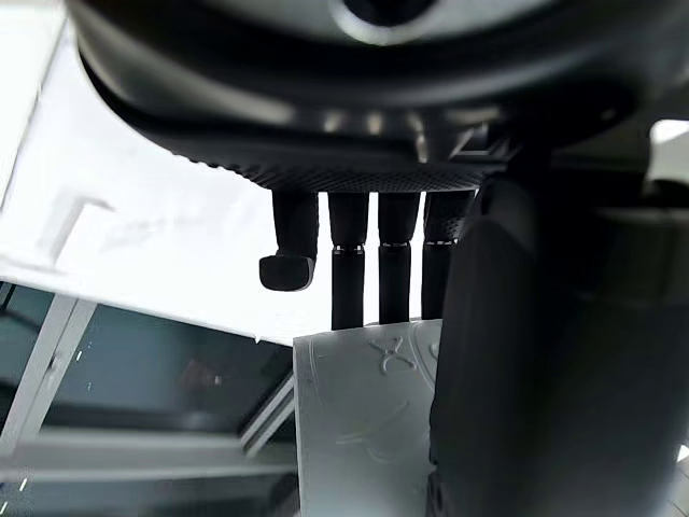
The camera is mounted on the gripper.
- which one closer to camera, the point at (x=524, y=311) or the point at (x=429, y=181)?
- the point at (x=524, y=311)
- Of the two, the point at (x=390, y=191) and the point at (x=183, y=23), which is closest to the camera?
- the point at (x=183, y=23)
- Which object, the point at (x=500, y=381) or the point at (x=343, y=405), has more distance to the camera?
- the point at (x=343, y=405)
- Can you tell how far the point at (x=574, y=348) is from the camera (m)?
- 0.041 metres
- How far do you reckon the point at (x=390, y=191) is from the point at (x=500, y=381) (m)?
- 0.051 metres
